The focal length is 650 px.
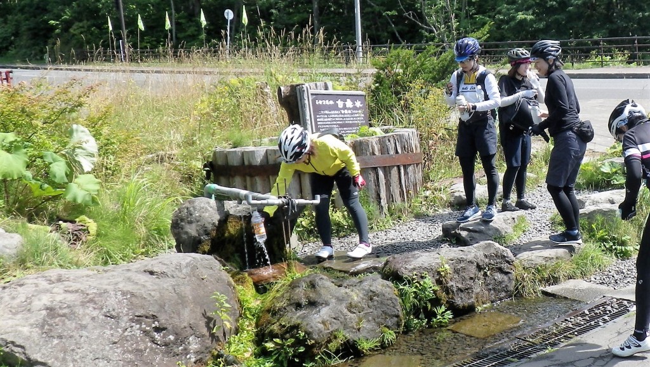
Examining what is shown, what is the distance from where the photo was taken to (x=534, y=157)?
899 centimetres

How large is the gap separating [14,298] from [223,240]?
2.04 meters

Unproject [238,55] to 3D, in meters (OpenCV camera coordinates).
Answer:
(-1.45, -2.14, 10.88)

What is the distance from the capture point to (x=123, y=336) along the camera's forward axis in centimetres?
377

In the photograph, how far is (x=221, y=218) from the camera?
5539 millimetres

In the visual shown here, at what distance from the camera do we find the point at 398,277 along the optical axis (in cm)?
488

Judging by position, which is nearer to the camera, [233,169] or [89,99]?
[233,169]

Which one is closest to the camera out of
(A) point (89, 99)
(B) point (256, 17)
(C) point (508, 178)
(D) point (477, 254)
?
(D) point (477, 254)

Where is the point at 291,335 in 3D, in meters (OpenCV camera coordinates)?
(-0.22, 0.99, 4.23)

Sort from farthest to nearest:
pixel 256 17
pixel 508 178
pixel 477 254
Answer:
pixel 256 17, pixel 508 178, pixel 477 254

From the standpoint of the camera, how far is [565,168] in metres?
5.39

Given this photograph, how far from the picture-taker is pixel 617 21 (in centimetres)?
2681

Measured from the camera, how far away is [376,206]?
7.18 meters

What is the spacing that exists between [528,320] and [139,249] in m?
3.44

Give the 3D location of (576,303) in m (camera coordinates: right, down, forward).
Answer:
(1.94, 0.92, 5.03)

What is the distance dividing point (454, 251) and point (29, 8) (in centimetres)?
4311

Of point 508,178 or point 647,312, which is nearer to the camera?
point 647,312

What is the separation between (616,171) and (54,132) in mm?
6287

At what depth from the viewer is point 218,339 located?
4.25 metres

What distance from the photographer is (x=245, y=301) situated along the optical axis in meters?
4.86

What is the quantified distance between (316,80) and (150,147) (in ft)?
10.8

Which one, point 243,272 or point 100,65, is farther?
point 100,65

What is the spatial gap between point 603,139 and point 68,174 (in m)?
7.82
